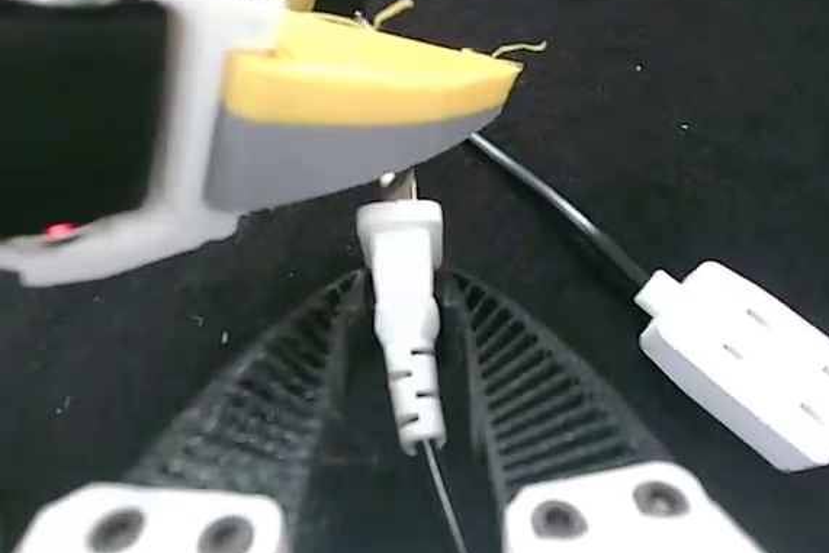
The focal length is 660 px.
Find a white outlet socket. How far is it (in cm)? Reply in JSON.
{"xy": [757, 362], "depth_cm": 15.8}
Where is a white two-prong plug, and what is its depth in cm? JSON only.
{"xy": [404, 298], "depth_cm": 11.5}
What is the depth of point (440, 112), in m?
0.101
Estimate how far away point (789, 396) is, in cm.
15.5
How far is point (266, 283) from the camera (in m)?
0.188
